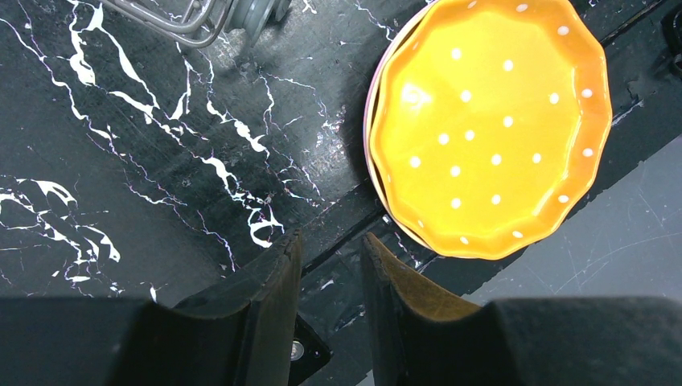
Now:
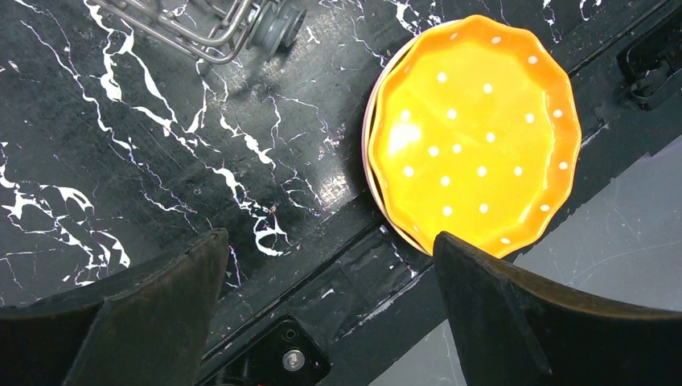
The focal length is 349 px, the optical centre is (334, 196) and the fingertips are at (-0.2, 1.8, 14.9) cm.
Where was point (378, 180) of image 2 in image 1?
[380, 173]
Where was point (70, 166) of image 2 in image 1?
[46, 158]
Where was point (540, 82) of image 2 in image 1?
[570, 57]
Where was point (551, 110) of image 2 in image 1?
[580, 89]
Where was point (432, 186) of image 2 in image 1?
[440, 177]
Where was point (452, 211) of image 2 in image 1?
[461, 204]
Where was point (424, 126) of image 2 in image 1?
[433, 111]
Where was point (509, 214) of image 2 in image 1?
[523, 205]
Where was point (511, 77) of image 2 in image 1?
[536, 51]
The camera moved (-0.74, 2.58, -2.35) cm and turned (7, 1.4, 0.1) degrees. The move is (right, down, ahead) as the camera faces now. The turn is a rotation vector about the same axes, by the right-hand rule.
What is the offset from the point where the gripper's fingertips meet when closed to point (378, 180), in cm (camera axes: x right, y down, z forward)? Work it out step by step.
In image 1: (380, 173)
Lens distortion: small
With the camera's turn undone = (380, 173) rotated by (-7, -1.4, -0.1) degrees = (371, 216)
Parallax in y = 216 - 180 = 36 px
Pixels from centre = 216 - 196 = 20 px
Depth = (focal length * move down - pixels from centre * move ahead) / parallax = (349 * 2.58 - 20 * (-2.35)) / 36 = (900.42 - (-47)) / 36 = 947.42 / 36 = 26.3 cm
Right of the camera = (x - centre x) * depth / focal length = (378 - 334) * 26.3 / 349 = 3.3 cm
Down from the camera = (y - centre y) * depth / focal length = (180 - 196) * 26.3 / 349 = -1.2 cm
Offset = (right, down, depth) - fingertips = (3.3, -1.2, 26.3) - (-0.2, 1.8, 14.9) = (3.5, -3.0, 11.4) cm
If I closed now, would that point be between the fingertips? no
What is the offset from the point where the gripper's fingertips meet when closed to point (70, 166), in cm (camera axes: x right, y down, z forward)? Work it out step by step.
In image 1: (46, 158)
Lens distortion: small
With the camera's turn undone = (46, 158) rotated by (-7, -1.4, -0.1) degrees = (33, 201)
Parallax in x = 33 - 70 = -37 px
Pixels from centre = 33 - 334 = -301 px
Depth = (focal length * move right - pixels from centre * move ahead) / parallax = (349 * (-0.74) - (-301) * (-2.35)) / (-37) = (-258.26 - 707.35) / (-37) = -965.61 / (-37) = 26.1 cm
Right of the camera ≈ -20.1 cm
Down from the camera ≈ -2.3 cm
Offset = (right, down, depth) - fingertips = (-20.1, -2.3, 26.1) - (-0.2, 1.8, 14.9) = (-19.9, -4.1, 11.2) cm
If I closed now, would that point be between the fingertips? no
